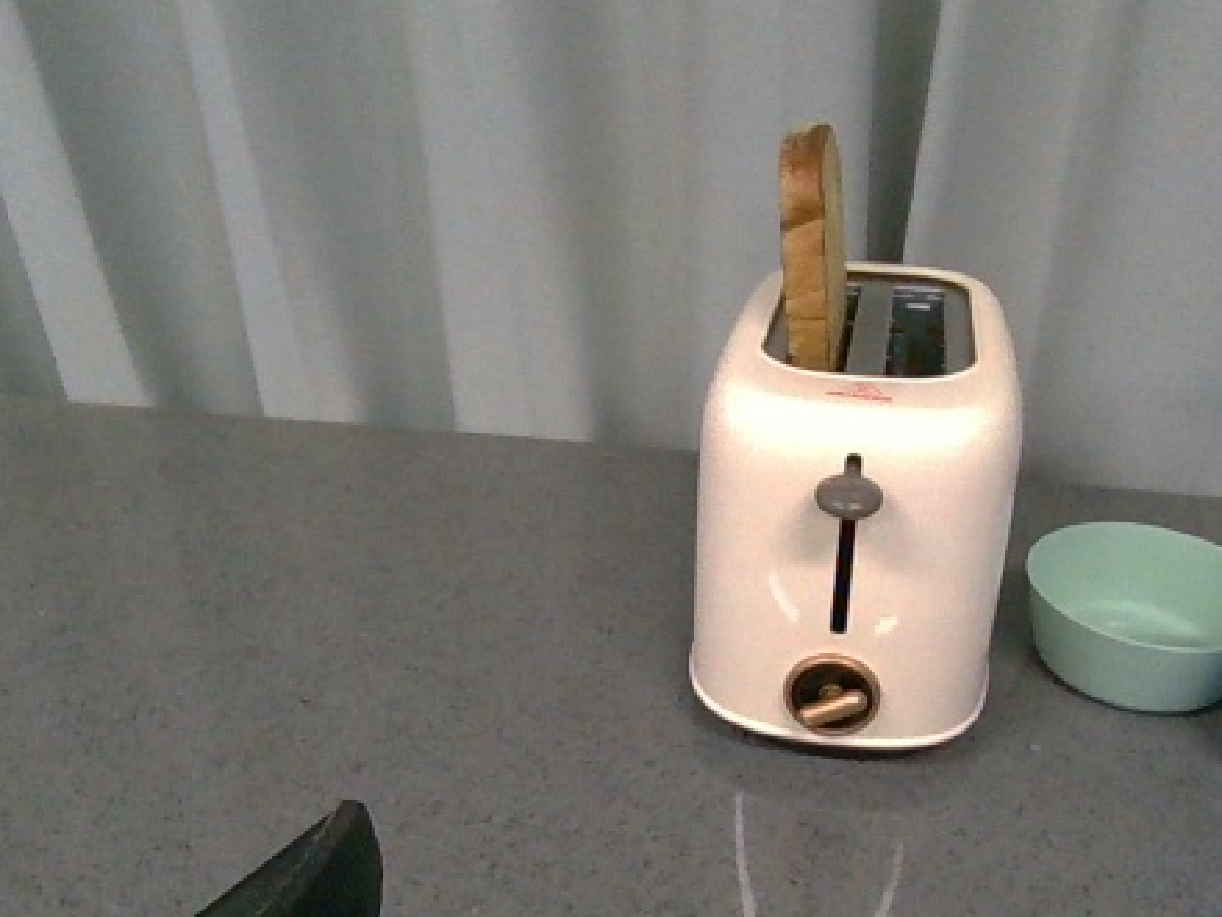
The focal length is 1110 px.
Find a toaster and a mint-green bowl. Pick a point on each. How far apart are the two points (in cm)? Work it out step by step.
Toaster: at (859, 487), depth ≈ 39.1 cm
Mint-green bowl: at (1142, 612), depth ≈ 58.8 cm
Offset in the image plane ≈ 18.2 cm
Depth offset = 58.8 - 39.1 = 19.7 cm
Total distance = √(offset in the image plane² + depth offset²) = √(18.2² + 19.7²) = 26.8 cm
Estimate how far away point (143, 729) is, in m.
0.50
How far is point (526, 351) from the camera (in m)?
0.75
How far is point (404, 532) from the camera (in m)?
0.67
